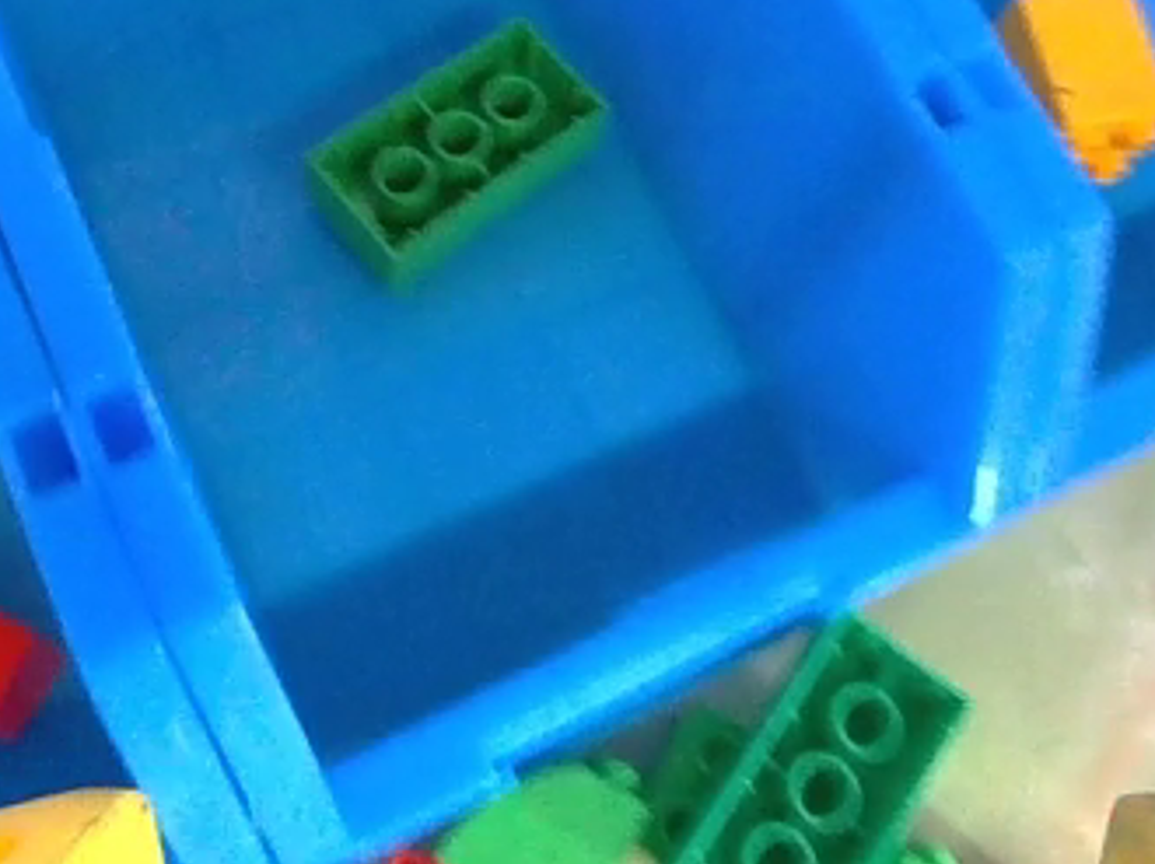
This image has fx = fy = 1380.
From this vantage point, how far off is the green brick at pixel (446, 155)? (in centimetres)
Its depth is about 30.8 cm.
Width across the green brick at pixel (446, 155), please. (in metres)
About 0.034 m across.
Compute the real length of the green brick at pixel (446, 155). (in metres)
around 0.067 m
